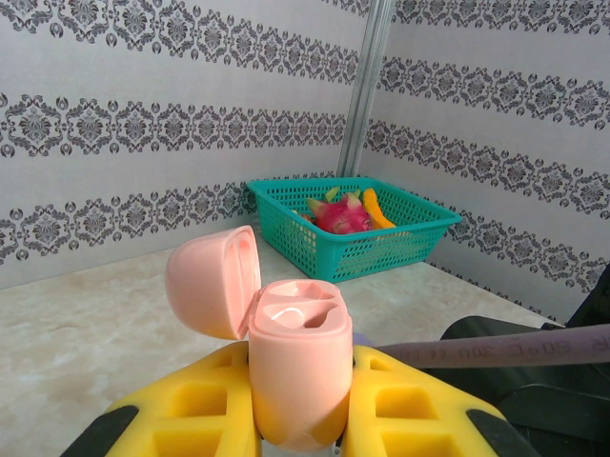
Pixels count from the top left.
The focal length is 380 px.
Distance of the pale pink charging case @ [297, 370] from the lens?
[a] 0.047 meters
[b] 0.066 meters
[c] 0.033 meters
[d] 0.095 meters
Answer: [b]
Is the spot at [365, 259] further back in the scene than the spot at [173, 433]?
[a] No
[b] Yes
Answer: [b]
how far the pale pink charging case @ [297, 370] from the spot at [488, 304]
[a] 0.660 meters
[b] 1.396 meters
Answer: [a]
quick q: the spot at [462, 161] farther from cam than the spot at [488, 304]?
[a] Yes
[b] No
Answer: [a]
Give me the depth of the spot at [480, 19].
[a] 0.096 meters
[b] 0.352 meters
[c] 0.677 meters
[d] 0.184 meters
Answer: [c]
